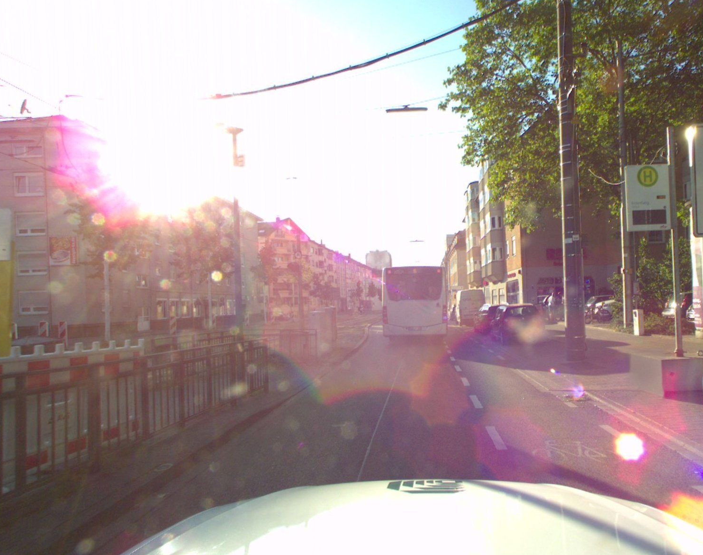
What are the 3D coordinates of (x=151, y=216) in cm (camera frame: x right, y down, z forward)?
(-856, -258, 2204)

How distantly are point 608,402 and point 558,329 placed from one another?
592 inches

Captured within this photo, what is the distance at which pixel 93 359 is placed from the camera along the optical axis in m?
4.58

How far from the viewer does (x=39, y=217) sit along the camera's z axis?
35.8 m

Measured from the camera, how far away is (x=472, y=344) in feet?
56.0

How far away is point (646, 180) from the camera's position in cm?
685

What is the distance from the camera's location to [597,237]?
31812mm

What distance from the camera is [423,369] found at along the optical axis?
1080cm

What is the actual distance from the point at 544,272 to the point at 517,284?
5.15m

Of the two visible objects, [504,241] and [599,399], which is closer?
[599,399]

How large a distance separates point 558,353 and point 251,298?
187ft

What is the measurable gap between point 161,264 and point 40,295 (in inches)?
411

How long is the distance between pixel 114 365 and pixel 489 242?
39.0 meters

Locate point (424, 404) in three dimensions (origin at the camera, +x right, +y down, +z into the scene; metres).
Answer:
(1.19, 1.98, 7.07)

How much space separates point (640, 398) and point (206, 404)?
247 inches

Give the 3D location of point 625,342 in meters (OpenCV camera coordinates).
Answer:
(8.40, 1.93, 12.88)

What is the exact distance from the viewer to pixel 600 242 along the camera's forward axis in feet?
104

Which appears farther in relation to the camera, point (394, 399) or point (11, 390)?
point (394, 399)

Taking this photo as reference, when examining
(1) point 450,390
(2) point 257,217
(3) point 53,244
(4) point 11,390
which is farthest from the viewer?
(2) point 257,217

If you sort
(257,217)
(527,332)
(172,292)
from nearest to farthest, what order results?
(527,332)
(172,292)
(257,217)

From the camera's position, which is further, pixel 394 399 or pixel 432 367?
pixel 432 367

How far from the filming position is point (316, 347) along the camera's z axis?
12.3 metres

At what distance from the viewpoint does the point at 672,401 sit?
5954 mm
